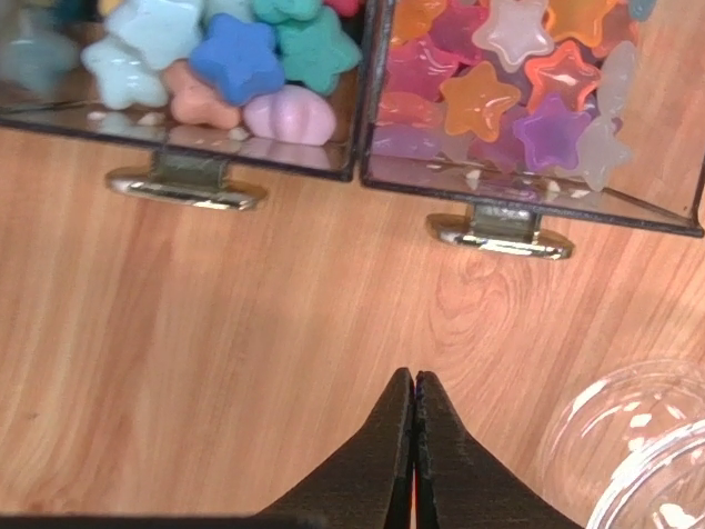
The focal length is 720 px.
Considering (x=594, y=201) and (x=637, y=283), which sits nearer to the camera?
(x=594, y=201)

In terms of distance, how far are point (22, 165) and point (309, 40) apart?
3.72 inches

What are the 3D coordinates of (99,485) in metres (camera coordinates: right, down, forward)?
(-0.084, 0.074, 0.246)

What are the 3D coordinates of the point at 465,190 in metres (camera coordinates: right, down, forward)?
(0.026, -0.017, 0.166)

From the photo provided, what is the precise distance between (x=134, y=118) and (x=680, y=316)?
17.7 centimetres

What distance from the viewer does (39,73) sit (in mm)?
183

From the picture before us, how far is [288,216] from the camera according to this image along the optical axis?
22.5cm

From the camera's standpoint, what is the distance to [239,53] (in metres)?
0.188

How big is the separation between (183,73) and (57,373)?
0.352 ft

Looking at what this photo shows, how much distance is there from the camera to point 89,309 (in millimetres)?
232

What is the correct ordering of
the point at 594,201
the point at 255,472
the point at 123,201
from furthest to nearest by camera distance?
the point at 255,472
the point at 123,201
the point at 594,201

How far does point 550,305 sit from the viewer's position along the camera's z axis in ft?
0.755

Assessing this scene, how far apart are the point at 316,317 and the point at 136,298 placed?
5.6cm

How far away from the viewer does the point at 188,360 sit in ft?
0.772

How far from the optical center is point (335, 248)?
0.744ft

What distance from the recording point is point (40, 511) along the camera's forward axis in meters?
0.248

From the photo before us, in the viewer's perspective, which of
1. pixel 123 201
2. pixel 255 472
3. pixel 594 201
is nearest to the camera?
pixel 594 201

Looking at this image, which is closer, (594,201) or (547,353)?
(594,201)

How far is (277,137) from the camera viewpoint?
0.641 ft

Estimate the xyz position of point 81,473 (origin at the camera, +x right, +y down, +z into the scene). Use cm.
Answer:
(-8.9, 7.0, 24.5)

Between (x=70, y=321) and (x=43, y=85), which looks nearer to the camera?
(x=43, y=85)

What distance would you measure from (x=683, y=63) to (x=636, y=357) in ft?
0.331

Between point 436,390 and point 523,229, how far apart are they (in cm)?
6.3
